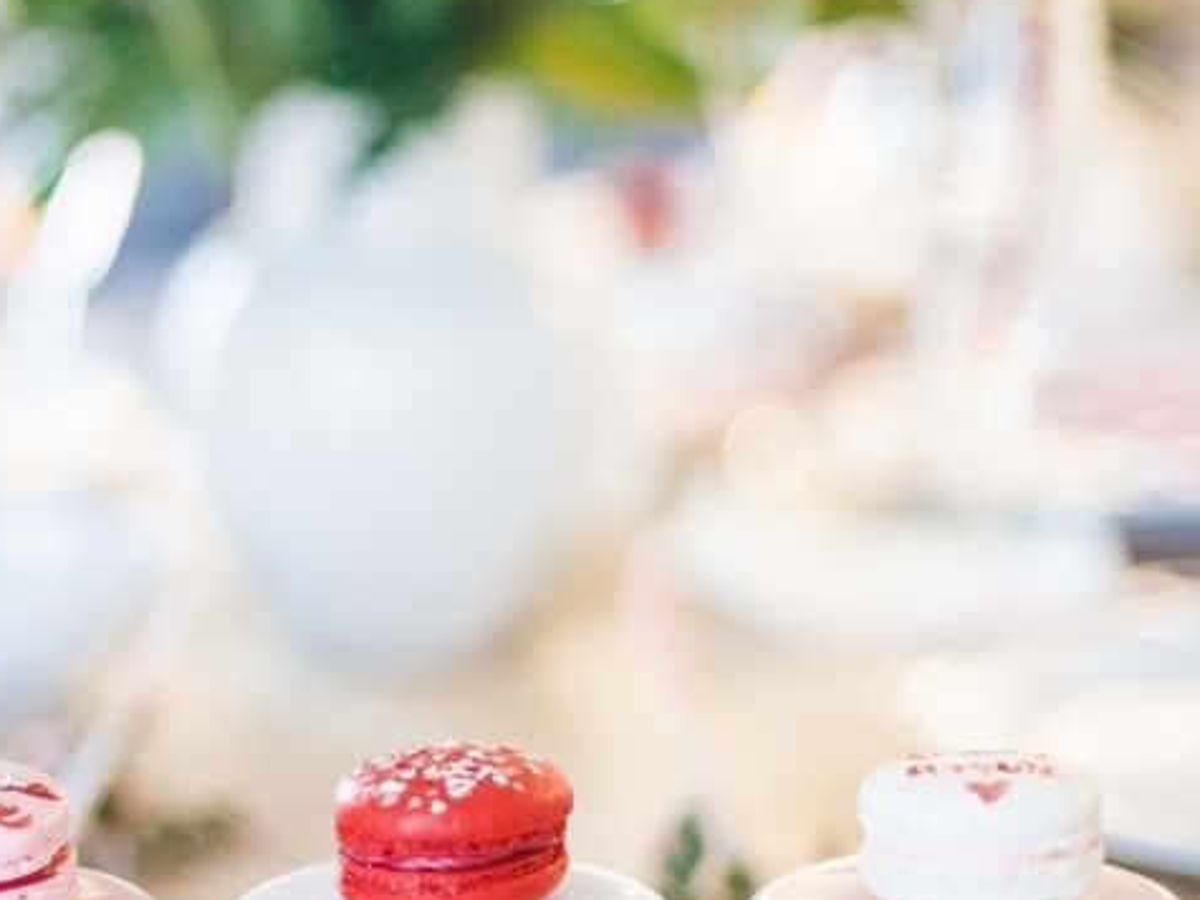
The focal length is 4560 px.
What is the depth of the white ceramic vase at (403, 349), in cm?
129.1
